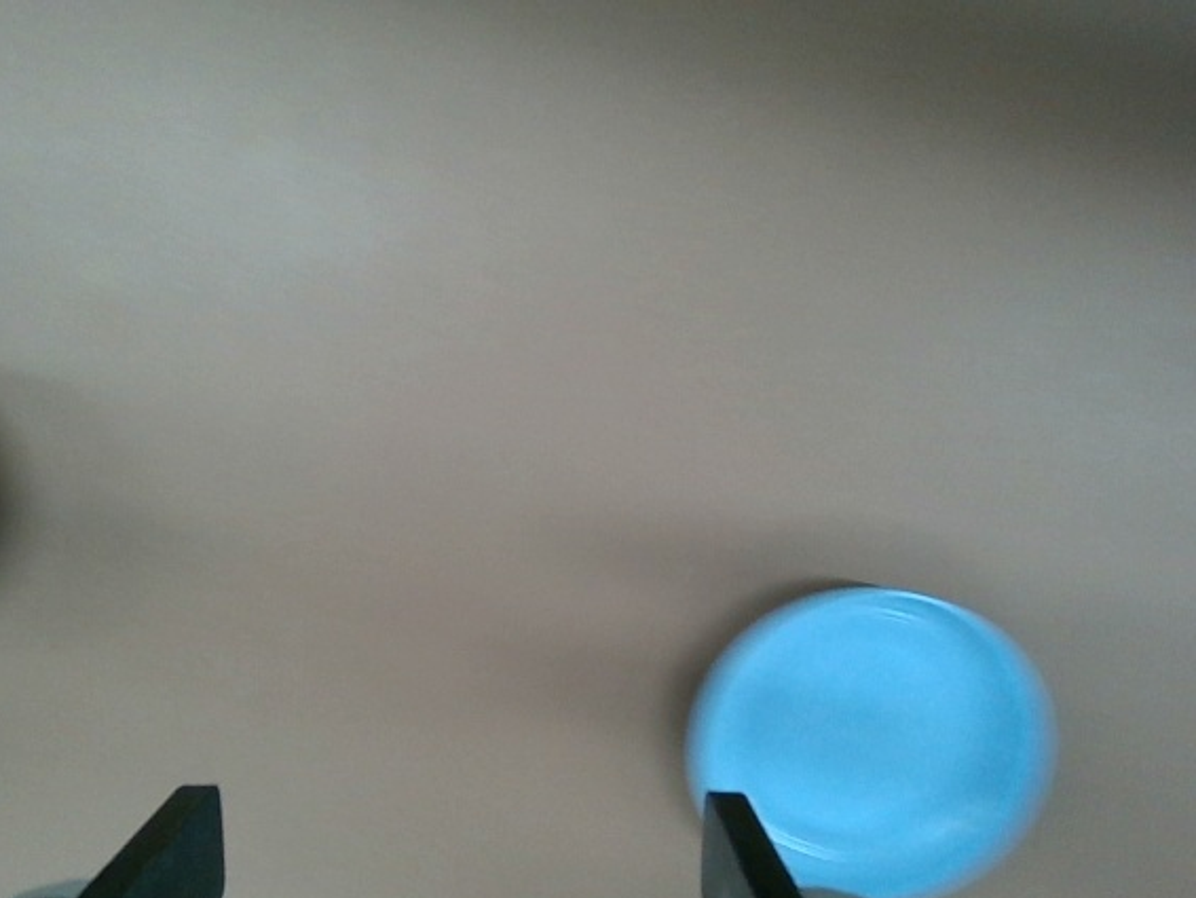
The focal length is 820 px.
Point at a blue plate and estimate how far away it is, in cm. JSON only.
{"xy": [871, 738], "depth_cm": 49.2}
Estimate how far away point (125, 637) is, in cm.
50.8
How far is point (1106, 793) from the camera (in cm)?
49.8
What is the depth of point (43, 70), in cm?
45.3
